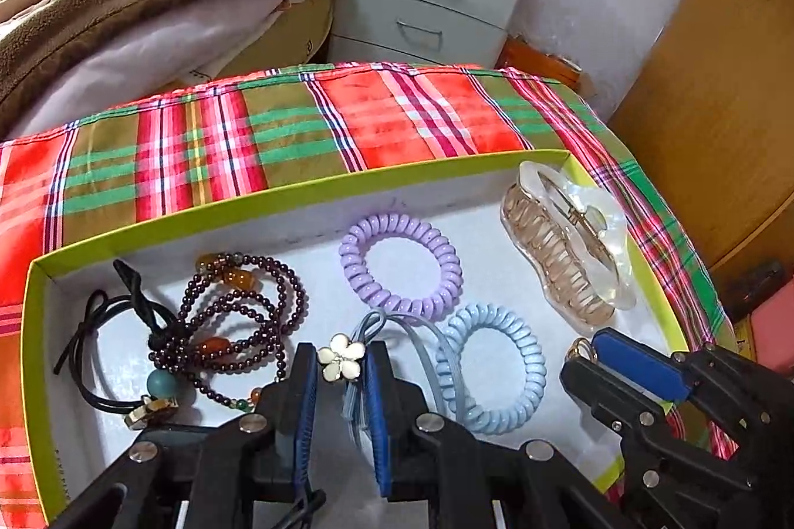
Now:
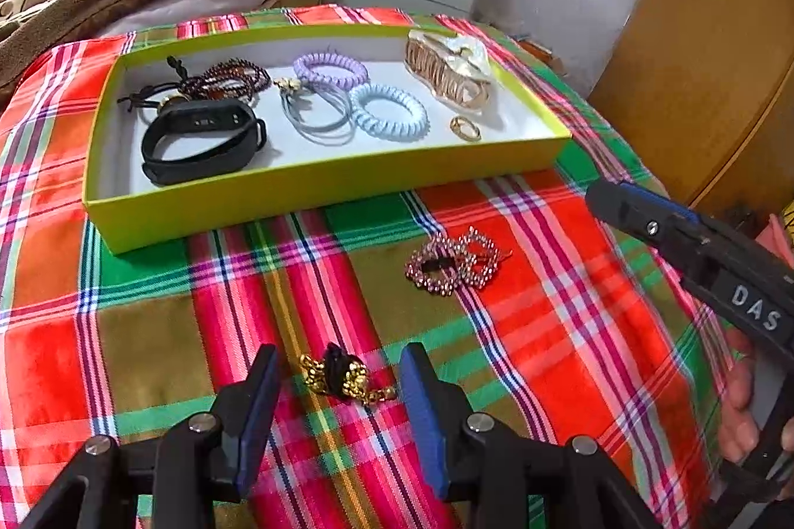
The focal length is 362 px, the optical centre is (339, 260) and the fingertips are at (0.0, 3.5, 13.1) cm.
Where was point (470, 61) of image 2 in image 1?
[602, 240]
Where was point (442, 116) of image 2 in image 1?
[554, 344]
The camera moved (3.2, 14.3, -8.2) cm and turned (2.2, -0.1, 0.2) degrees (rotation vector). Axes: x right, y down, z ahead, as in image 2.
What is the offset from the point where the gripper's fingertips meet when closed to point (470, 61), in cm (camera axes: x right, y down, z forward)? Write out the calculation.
Same point in image 1: (602, 240)
Lens distortion: too large to triangulate
Estimated depth ≈ 22.7 cm
Right of the camera ≈ 9.8 cm
Down from the camera ≈ -14.8 cm
From the fingertips = (right, down, depth) - fingertips = (9.8, -14.8, 22.7) - (0.0, 3.5, 13.1) = (9.8, -18.3, 9.6) cm
If I closed now, would that point be between the fingertips? no
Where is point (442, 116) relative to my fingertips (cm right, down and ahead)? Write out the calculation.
Same point in image 1: (554, 344)
Lens distortion: too large to triangulate
Estimated depth ≈ 22.9 cm
Right of the camera ≈ 7.1 cm
Down from the camera ≈ -10.0 cm
From the fingertips = (right, down, depth) - fingertips = (7.1, -10.0, 22.9) - (0.0, 3.5, 13.1) = (7.1, -13.5, 9.8) cm
If I closed now, would that point be between the fingertips? no
